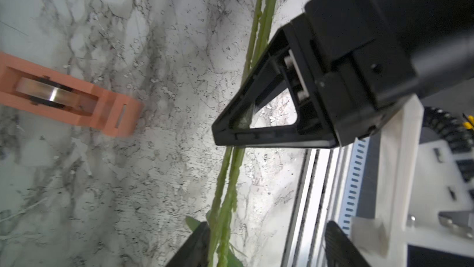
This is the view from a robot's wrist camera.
- How far forward of the tool tip is the tape dispenser at [59, 96], along the tool axis? Roughly is fine.
- That'd be 0.12 m.
- With depth held fixed, what translation aligns the gripper with the tape dispenser at [59, 96]? Roughly is fine.
- Shift it 0.20 m to the left and 0.02 m up.
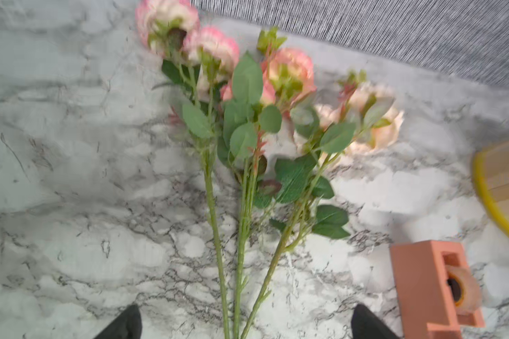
- How far forward of the tool tip is the bouquets at [245, 206], along the tool axis? Roughly is fine.
- That'd be 0.15 m.
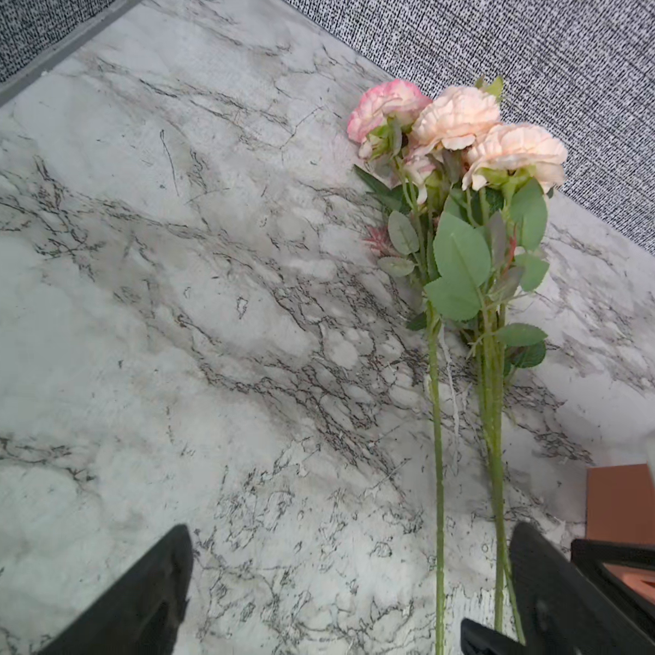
- How far forward of the tool tip is the bouquets at [460, 266], along the tool axis? Roughly is fine.
- That'd be 0.18 m.
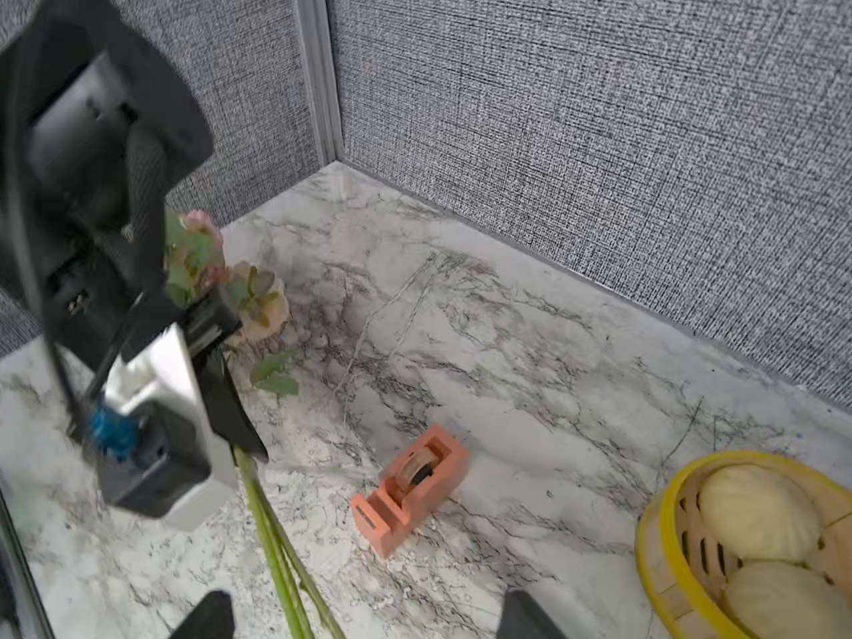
- How far forward of the tool tip is the yellow steamer basket at [644, 552], along the tool axis? Roughly is fine.
- That'd be 0.22 m.
